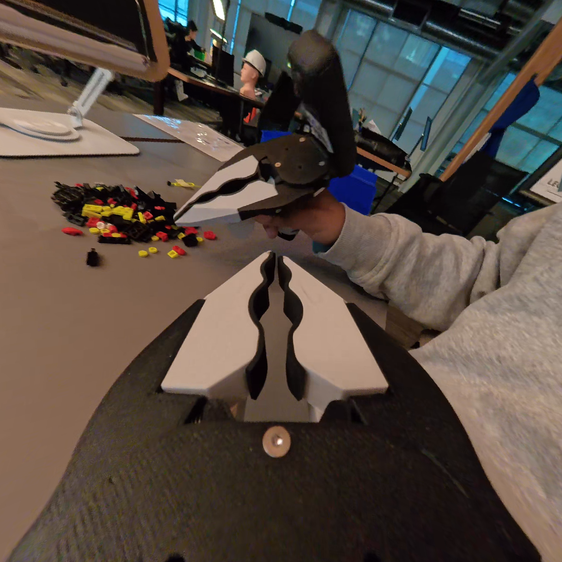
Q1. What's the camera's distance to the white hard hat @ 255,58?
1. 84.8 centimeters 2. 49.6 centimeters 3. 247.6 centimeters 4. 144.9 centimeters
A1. 3

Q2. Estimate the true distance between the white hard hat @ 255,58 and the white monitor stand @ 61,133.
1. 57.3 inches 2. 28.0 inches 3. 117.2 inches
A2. 3

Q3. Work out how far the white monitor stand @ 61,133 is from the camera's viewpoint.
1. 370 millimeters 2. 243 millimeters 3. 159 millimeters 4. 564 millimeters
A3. 1

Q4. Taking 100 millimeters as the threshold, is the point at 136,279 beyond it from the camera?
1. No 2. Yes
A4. 2

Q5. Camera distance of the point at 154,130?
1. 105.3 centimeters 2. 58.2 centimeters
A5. 2

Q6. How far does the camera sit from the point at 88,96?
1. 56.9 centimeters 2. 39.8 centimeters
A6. 2

